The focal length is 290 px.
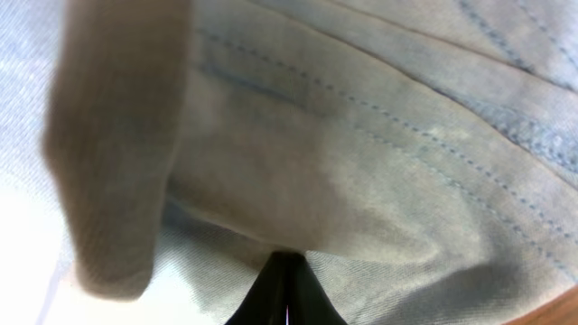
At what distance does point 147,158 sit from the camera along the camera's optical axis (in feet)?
0.245

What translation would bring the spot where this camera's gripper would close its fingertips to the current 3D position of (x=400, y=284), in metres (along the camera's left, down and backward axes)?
(-0.037, 0.005, 0.000)

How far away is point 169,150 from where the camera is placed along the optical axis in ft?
0.245

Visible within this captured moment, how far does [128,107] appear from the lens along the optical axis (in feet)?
0.226

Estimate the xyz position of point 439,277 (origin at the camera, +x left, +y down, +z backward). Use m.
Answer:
(-0.050, 0.038, -0.094)

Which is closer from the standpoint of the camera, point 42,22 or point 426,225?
point 42,22

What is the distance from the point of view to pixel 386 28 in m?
0.066

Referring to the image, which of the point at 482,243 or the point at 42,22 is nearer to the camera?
the point at 42,22

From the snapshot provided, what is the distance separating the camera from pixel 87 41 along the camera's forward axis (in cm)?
6.2

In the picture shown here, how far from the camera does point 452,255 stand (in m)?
0.089

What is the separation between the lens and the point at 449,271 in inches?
3.66

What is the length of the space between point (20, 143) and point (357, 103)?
0.278 feet

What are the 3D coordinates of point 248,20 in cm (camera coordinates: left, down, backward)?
(0.8, -3.1, -6.4)

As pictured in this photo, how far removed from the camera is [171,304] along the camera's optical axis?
0.097m

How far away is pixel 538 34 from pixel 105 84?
9.7 centimetres

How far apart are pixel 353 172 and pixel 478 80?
3.7 centimetres

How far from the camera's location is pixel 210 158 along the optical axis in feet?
0.249

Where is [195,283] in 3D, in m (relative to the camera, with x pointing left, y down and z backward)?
(0.029, 0.039, -0.093)

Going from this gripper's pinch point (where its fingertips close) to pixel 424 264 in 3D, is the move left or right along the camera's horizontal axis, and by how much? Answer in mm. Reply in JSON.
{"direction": "right", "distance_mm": 43}

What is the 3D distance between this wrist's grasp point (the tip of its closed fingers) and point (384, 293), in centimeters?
3.4

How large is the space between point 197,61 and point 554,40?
3.11 inches

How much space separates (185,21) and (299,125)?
34mm

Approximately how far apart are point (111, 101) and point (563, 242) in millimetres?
129

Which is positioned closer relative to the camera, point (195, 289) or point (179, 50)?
point (179, 50)
